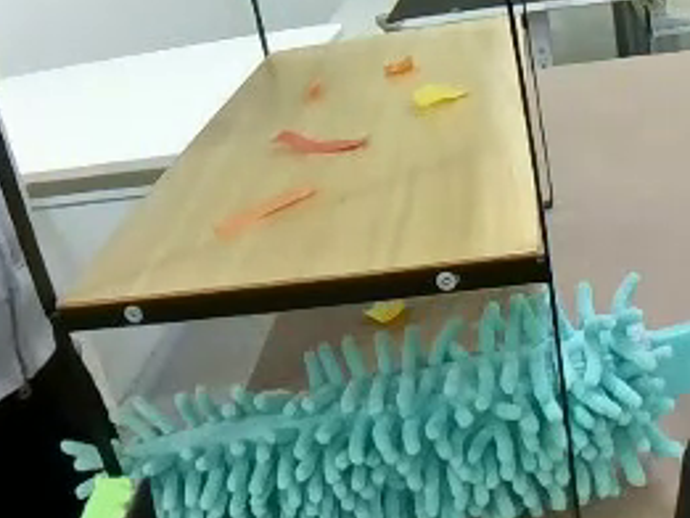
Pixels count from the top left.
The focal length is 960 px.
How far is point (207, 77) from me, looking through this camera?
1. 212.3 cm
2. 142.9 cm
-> 2
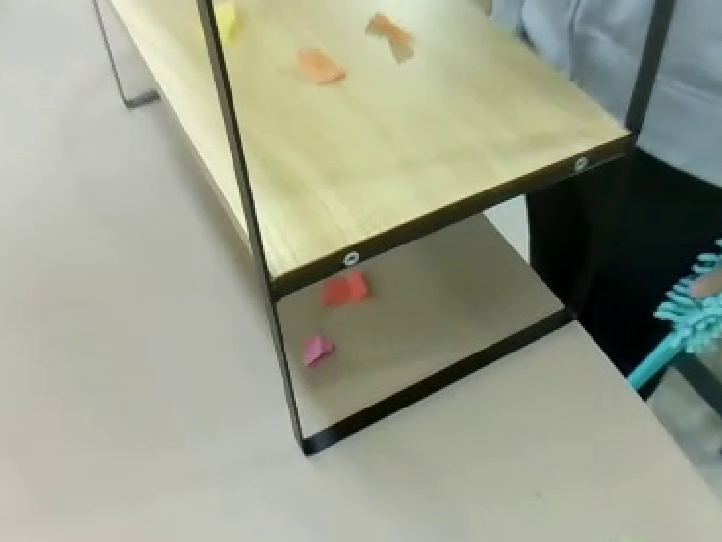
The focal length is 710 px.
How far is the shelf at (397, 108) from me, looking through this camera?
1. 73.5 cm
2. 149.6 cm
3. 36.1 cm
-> 3
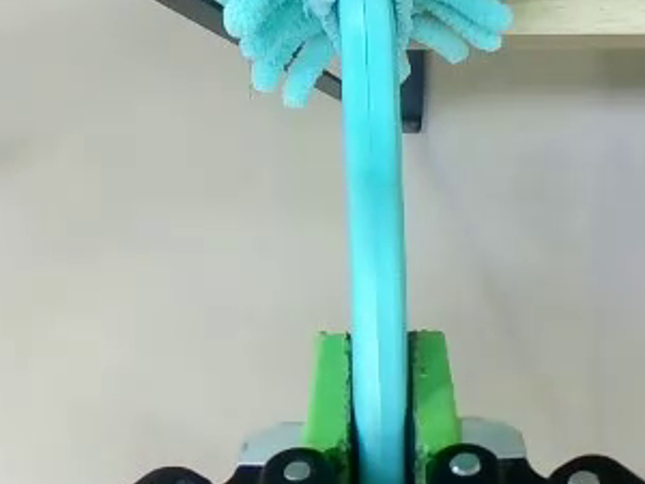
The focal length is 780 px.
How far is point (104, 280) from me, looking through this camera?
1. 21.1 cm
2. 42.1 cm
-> 2
